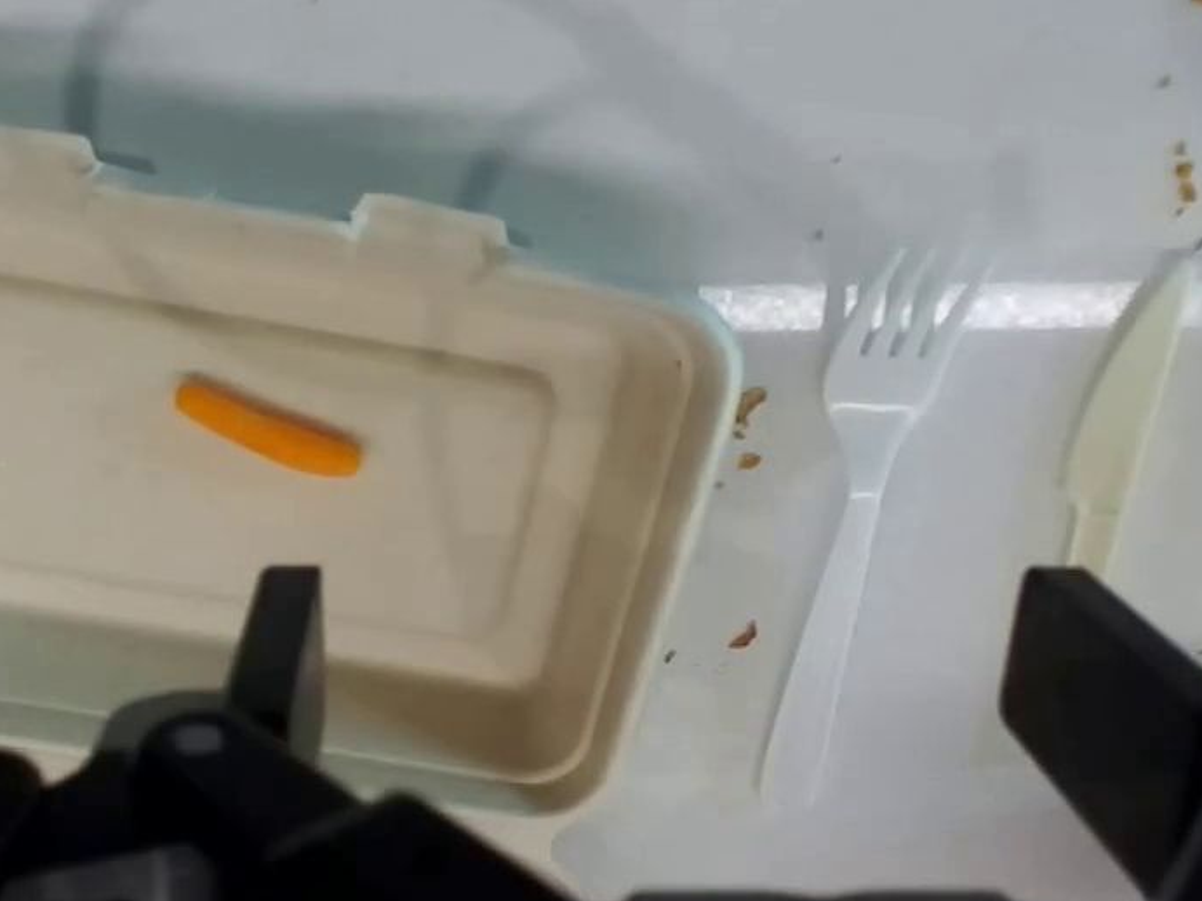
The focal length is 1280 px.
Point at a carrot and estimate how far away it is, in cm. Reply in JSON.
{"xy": [308, 447], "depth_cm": 30.8}
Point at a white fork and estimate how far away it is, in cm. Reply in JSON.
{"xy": [888, 357], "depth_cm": 29.9}
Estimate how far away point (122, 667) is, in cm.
33.5
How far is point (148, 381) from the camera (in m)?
0.30
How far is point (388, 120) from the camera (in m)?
0.28
